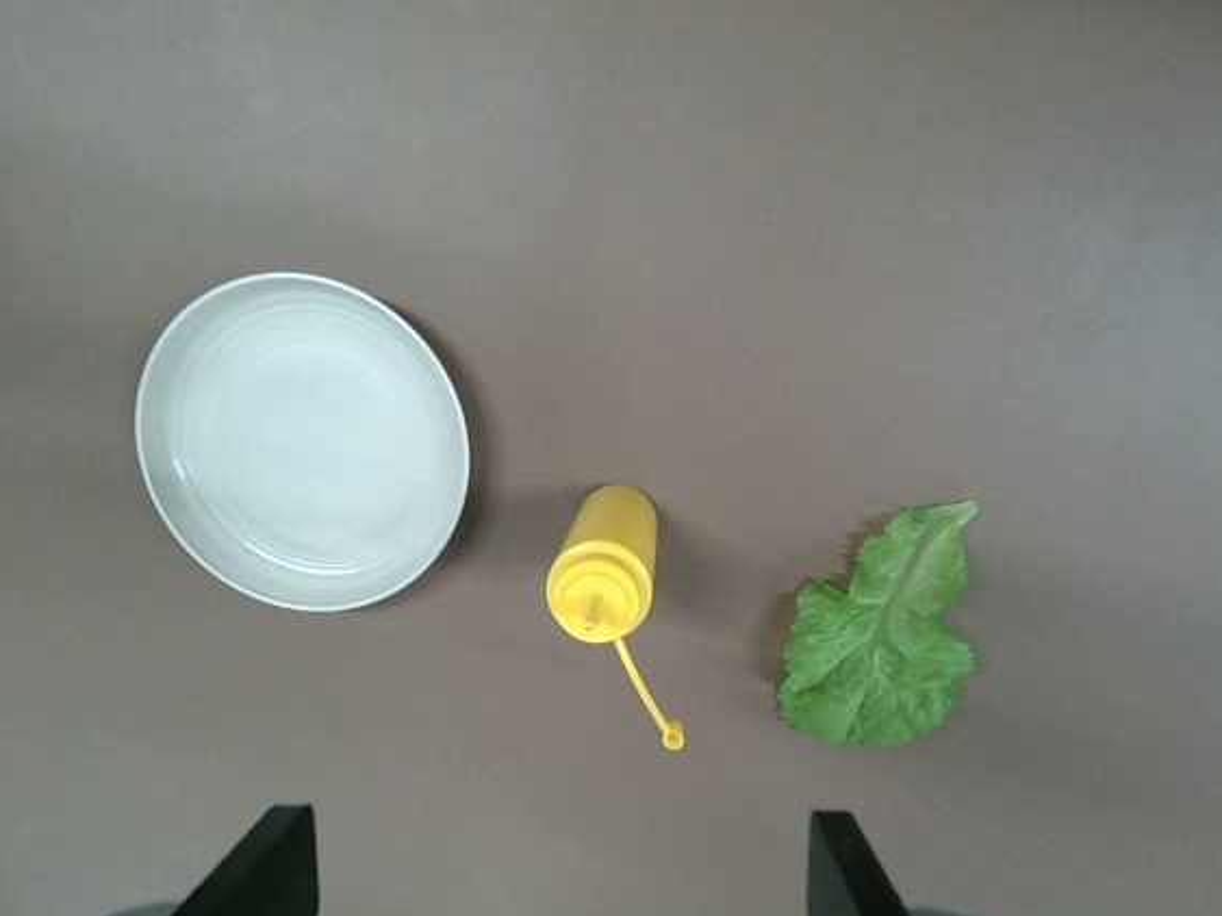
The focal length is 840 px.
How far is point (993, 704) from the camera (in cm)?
52.6
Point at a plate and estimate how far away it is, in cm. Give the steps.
Location: (300, 428)
Edges: (177, 316), (426, 565)
Apparent size = sqrt((426 - 177)^2 + (565 - 316)^2) = 352 px
Actual size ≈ 19.8 cm
Distance = focal length * actual size / apparent size = 840 * 19.8 / 352 = 47.2 cm
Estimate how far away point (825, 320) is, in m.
0.474
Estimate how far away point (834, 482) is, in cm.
49.7
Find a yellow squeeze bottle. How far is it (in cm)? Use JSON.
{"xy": [604, 565], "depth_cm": 36.5}
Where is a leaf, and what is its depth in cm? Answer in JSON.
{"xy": [873, 663], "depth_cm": 50.1}
